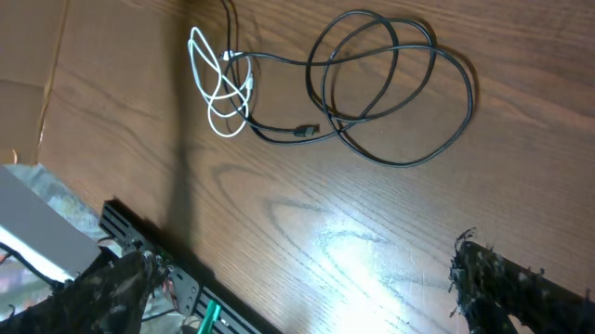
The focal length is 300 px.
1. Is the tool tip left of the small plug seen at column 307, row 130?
Yes
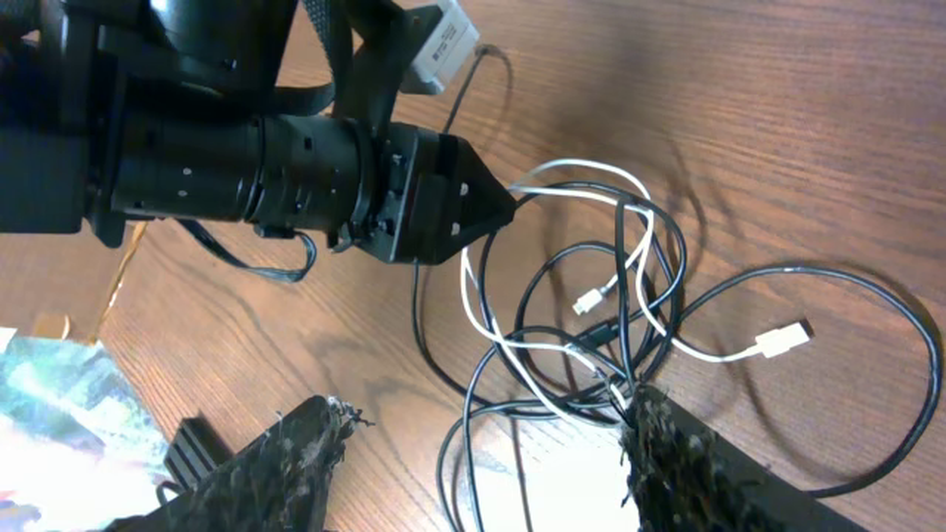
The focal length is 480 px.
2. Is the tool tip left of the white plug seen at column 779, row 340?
Yes
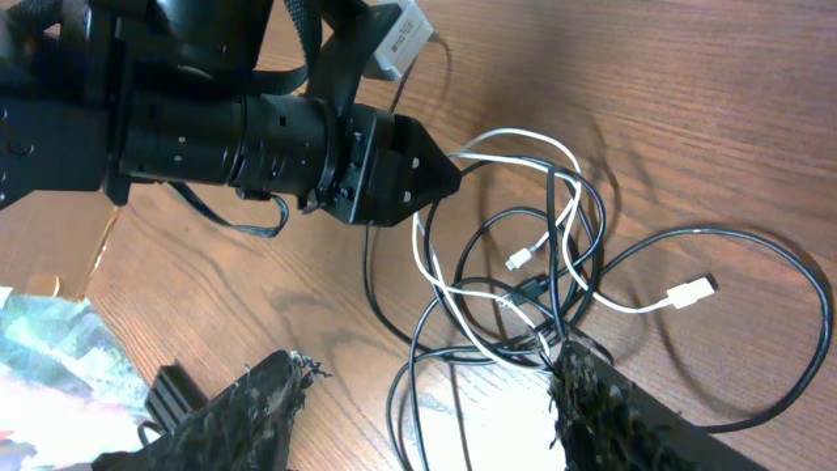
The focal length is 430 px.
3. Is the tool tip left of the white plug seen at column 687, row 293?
Yes
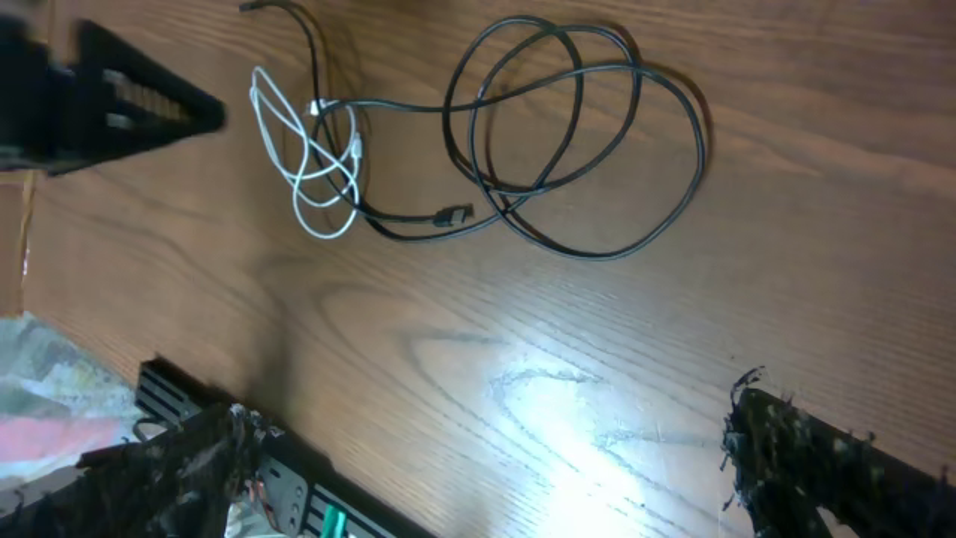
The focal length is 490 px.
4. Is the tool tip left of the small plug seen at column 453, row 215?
No
